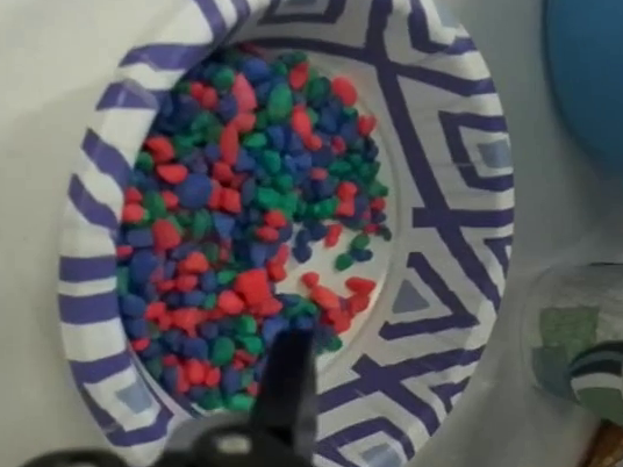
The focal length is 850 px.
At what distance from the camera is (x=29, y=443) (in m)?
0.21

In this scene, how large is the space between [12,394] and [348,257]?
108mm

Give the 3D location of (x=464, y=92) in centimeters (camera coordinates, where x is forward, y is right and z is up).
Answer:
(25.4, 4.6, 4.2)

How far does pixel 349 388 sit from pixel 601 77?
139 millimetres

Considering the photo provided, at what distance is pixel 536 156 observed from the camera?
33.5 cm

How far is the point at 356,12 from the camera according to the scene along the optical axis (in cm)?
22.6

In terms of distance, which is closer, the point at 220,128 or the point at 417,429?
the point at 220,128

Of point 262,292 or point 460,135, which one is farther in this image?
point 460,135

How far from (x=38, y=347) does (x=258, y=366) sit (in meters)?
0.06

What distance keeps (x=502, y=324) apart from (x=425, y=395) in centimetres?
8.8

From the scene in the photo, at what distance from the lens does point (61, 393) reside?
21.9 centimetres

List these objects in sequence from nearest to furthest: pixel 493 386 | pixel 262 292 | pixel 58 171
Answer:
pixel 58 171 → pixel 262 292 → pixel 493 386

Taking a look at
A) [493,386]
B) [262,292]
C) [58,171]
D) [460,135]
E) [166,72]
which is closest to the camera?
[166,72]

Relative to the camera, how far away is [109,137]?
17.7 centimetres

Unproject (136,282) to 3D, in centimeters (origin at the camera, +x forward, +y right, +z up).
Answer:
(21.1, -4.2, -1.2)

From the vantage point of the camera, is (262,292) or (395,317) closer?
(262,292)

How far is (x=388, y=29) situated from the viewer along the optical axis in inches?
9.29

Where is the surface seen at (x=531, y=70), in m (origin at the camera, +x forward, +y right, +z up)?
(0.326, 0.085, 0.063)

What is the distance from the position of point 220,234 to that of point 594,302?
0.17 metres

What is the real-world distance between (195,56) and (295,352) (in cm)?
7.7

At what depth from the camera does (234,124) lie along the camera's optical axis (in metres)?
0.22

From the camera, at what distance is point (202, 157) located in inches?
8.77

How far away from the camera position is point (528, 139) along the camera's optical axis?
330 mm
